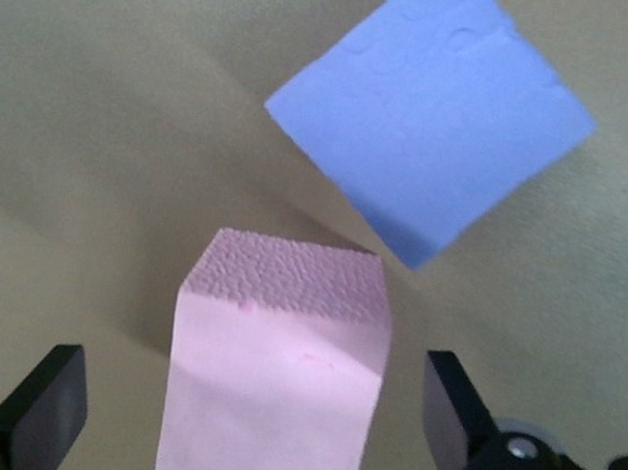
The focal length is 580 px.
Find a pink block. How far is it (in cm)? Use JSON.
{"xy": [282, 320], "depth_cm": 15.8}
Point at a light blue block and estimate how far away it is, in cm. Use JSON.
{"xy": [430, 110], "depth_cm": 14.4}
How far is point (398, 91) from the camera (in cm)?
14.3
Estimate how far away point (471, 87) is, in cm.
14.2
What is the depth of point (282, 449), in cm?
16.5
